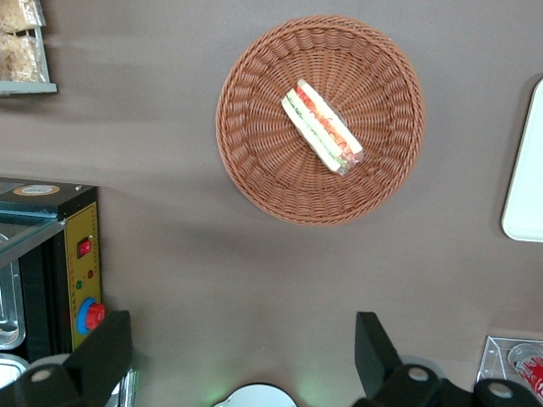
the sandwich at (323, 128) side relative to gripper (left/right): Right.
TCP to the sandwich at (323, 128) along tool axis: 35.7 centimeters.
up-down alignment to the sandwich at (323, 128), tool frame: Up: 8.2 centimeters.
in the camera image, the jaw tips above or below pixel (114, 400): Above.
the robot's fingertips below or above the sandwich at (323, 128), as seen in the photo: Below.
